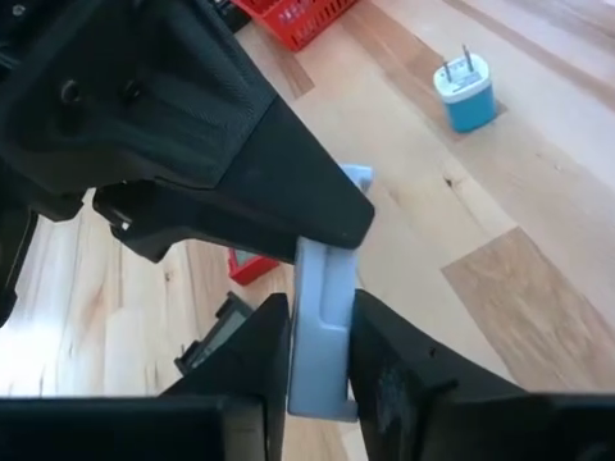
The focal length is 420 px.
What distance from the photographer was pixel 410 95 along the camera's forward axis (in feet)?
1.044

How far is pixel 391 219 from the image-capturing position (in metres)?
0.267

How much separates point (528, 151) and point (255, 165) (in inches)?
8.18

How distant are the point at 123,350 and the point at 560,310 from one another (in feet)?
0.983

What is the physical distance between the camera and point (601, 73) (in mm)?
250

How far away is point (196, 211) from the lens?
139 mm

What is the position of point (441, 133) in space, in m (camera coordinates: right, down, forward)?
(0.089, -0.065, 0.284)

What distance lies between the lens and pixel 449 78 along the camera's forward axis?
0.256 metres

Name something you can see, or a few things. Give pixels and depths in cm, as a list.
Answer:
- block [323, 302]: 9.6 cm

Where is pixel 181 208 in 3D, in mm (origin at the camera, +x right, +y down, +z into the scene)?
(-43, -8, 140)

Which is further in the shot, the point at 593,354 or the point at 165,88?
the point at 593,354

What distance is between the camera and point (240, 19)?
1.746ft

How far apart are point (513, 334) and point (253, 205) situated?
16.1 cm

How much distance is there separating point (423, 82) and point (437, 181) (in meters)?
0.097

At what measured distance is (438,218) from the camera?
25.1cm

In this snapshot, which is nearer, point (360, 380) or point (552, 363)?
point (360, 380)

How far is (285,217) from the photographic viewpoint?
95 millimetres
